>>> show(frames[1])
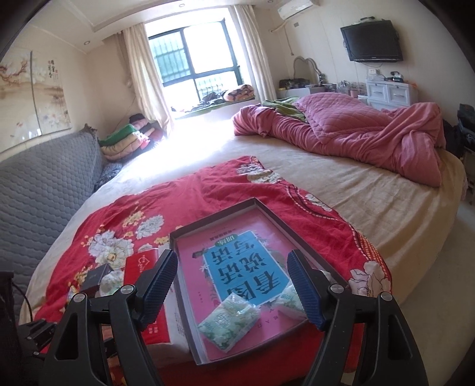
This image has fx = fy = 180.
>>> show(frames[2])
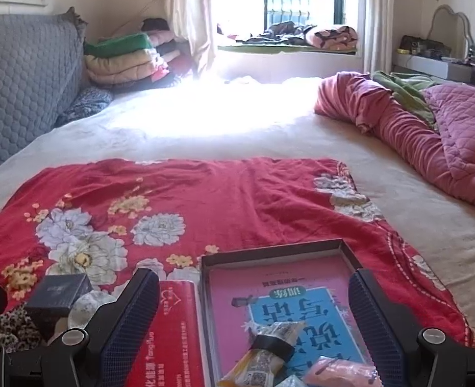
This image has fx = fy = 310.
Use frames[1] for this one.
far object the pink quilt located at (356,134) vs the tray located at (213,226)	The pink quilt
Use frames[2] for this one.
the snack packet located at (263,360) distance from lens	11.3 inches
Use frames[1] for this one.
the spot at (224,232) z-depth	16.1 inches
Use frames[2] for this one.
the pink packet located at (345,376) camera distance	10.3 inches
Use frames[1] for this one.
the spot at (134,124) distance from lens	78.4 inches
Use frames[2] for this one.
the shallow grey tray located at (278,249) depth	18.5 inches
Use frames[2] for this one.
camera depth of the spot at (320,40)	110.3 inches
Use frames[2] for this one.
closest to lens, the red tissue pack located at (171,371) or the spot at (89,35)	The red tissue pack located at (171,371)
